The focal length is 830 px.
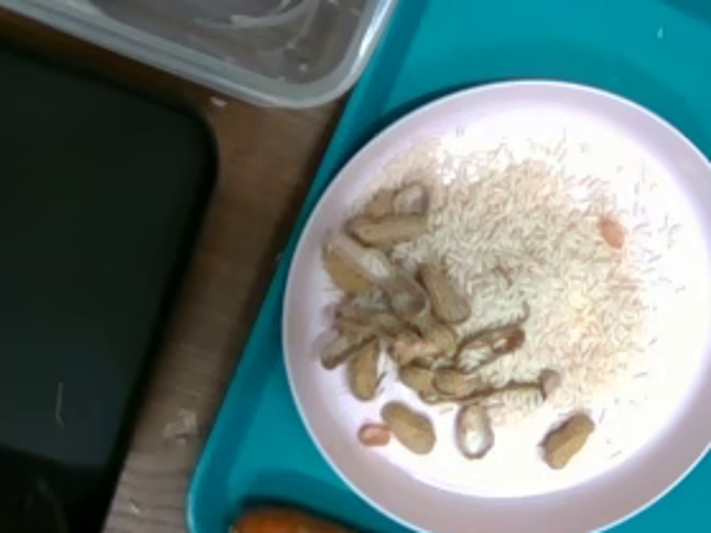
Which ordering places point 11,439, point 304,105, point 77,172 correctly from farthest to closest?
point 11,439 > point 77,172 > point 304,105

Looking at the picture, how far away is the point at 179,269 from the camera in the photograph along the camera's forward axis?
0.325m

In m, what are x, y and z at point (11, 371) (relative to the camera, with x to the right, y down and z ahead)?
(-0.132, 0.040, 0.333)

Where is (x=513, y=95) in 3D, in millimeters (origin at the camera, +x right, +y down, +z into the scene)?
(59, -64, 303)

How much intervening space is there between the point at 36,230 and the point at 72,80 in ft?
0.191

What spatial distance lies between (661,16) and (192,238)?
0.201 m

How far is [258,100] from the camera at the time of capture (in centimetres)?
30.1

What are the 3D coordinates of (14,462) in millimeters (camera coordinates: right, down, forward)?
(-134, 77, 341)

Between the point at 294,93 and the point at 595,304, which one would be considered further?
the point at 595,304

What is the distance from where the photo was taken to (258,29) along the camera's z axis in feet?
1.006

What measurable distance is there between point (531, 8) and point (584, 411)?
164mm

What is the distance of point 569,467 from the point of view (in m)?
0.343

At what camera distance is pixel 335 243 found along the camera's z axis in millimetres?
315

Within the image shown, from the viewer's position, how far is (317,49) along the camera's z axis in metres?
0.307

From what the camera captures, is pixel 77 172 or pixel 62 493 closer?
pixel 77 172

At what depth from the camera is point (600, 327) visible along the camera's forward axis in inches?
12.92

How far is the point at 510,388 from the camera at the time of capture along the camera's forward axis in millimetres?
329

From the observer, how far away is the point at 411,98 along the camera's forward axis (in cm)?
31.4

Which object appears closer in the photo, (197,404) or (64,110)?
(64,110)

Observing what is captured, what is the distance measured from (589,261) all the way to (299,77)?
133mm

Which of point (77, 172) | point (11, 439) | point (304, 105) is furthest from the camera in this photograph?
point (11, 439)

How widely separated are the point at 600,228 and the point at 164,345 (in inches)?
7.02

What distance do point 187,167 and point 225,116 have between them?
24mm
